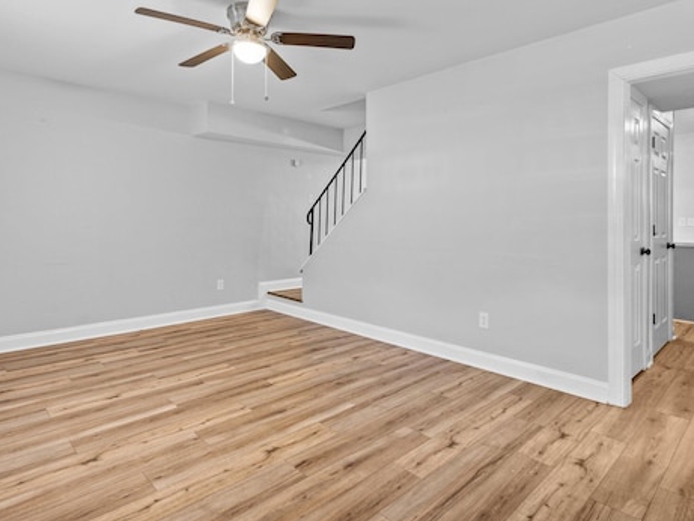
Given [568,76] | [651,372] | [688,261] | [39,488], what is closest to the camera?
[39,488]

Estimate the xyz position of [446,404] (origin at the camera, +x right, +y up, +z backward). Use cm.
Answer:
(69, -99, -314)

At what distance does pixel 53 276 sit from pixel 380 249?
11.2 feet

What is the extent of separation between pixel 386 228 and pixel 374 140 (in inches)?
38.0

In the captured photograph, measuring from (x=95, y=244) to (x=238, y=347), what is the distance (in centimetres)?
197

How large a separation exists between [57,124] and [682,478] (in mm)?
5635

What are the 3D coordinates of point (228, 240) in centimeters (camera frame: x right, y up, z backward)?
(-161, 29, -577)

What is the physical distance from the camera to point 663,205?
438 cm

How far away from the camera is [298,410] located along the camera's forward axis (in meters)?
3.00

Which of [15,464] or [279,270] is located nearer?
[15,464]

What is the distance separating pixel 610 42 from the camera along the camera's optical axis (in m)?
2.99

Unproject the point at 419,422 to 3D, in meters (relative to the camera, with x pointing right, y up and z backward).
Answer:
(0.45, -1.01, -2.85)

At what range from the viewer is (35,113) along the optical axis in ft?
13.5

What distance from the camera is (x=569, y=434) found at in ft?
8.98

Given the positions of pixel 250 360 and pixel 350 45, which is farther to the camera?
pixel 250 360

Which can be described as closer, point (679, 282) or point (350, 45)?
point (350, 45)

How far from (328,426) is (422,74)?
323 centimetres

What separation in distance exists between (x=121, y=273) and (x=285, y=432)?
321 centimetres

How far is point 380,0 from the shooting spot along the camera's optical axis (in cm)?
266

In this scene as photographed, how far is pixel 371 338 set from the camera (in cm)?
478

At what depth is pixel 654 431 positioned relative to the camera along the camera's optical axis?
279 centimetres

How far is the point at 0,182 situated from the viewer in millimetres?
4004

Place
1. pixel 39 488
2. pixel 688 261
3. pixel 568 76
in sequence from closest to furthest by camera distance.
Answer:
pixel 39 488
pixel 568 76
pixel 688 261
